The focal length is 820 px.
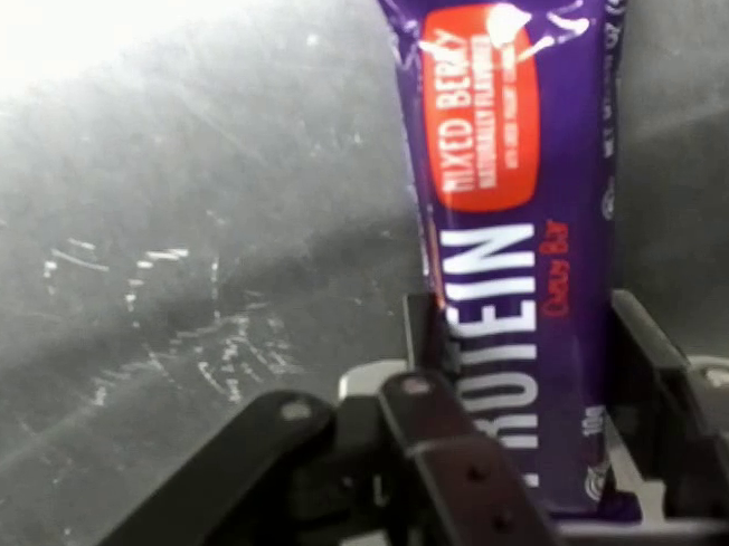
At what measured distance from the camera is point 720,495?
0.098m

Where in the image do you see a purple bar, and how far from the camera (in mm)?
(577, 175), 139 mm

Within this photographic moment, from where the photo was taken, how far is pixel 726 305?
0.171m

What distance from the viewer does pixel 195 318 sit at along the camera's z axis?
0.629 feet

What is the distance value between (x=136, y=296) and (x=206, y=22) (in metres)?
0.065

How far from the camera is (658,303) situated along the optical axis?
6.81 inches

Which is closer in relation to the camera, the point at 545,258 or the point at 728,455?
the point at 728,455

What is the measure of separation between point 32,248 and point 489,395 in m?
0.112

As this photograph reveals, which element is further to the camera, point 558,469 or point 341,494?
point 558,469

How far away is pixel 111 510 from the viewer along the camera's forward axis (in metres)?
0.211

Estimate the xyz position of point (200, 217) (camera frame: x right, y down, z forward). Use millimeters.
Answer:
(-37, -13, 184)

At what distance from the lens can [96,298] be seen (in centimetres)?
19.4

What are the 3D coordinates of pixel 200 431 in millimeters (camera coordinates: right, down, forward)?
(-40, 39, 200)

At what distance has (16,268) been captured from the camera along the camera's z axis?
194 millimetres

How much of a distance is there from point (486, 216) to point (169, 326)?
87mm

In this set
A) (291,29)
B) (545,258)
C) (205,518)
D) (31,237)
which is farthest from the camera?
(31,237)

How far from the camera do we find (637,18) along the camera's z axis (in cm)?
15.7

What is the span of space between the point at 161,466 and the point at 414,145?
11.1 cm
